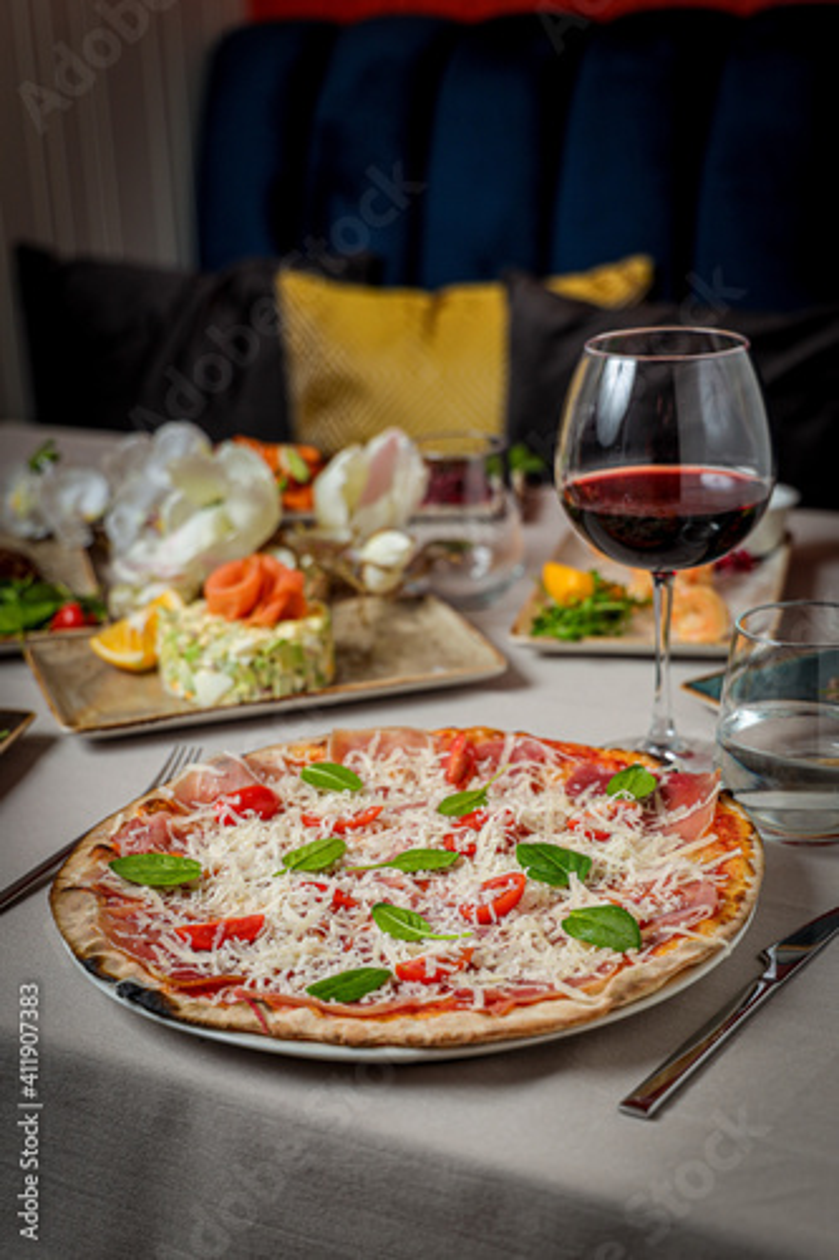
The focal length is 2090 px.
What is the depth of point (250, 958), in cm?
88.6
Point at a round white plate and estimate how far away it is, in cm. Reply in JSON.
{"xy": [409, 1052], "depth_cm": 82.4}
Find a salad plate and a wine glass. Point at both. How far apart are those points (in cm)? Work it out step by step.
Salad plate: pixel (359, 676), depth ≈ 125.1 cm
Wine glass: pixel (663, 469), depth ≈ 105.8 cm
Offset in the image plane ≈ 19.3 cm
Depth offset = 125.1 − 105.8 = 19.3 cm
Total distance = √(offset in the image plane² + depth offset²) = √(19.3² + 19.3²) = 27.3 cm
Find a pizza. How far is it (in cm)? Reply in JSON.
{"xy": [409, 885], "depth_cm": 93.6}
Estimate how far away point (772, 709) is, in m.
1.008
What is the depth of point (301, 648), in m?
1.201
